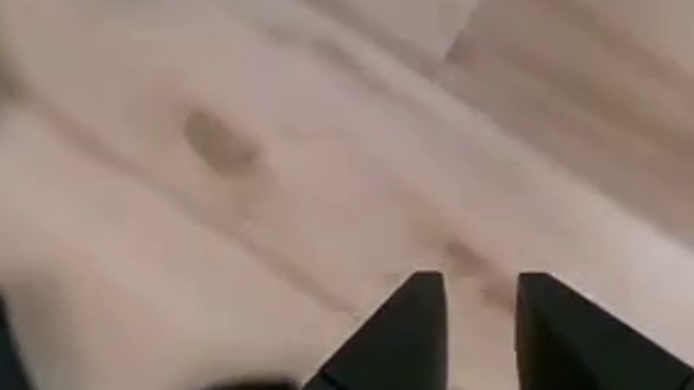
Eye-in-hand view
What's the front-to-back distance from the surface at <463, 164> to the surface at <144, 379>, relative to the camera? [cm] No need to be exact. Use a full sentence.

Along the depth axis, the surface at <144, 379> lies beyond the surface at <463, 164> by 5 centimetres.

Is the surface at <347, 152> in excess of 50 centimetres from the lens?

no

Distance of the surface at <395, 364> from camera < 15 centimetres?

yes

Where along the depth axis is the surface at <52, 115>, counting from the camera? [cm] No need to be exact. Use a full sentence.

The surface at <52, 115> lies at roughly 33 centimetres from the camera.

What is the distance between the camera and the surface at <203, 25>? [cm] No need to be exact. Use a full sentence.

Relative to the camera, the surface at <203, 25> sits at a depth of 31 centimetres.

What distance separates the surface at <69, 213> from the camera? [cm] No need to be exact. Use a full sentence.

The surface at <69, 213> appears at a camera distance of 34 centimetres.

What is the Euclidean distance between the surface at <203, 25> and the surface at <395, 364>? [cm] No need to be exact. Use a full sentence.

The real-world distance between the surface at <203, 25> and the surface at <395, 364> is approximately 26 centimetres.

